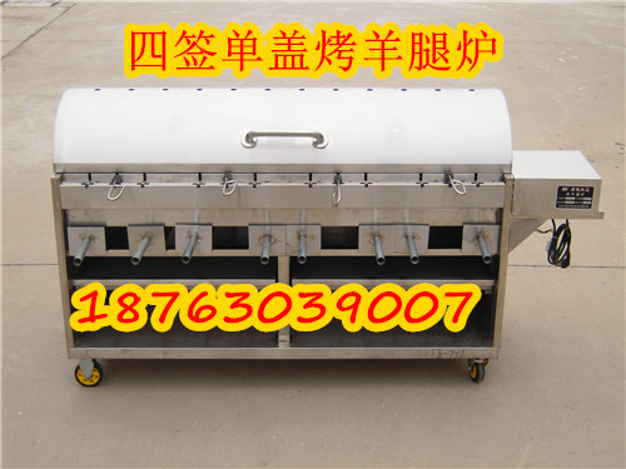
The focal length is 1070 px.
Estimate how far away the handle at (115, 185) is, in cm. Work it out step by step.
Opposite edges: (118, 173), (112, 201)
Real span ≈ 7.7 cm
Span in pixels = sqrt((118 - 112)^2 + (201 - 173)^2) = 29 px
Depth = focal length * real span / span in pixels = 1070 * 7.7 / 29 = 284.1 cm
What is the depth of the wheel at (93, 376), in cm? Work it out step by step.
Opposite edges: (73, 373), (103, 373)
Real span ≈ 8.9 cm
Span in pixels = 103 - 73 = 30 px
Depth = focal length * real span / span in pixels = 1070 * 8.9 / 30 = 317.4 cm
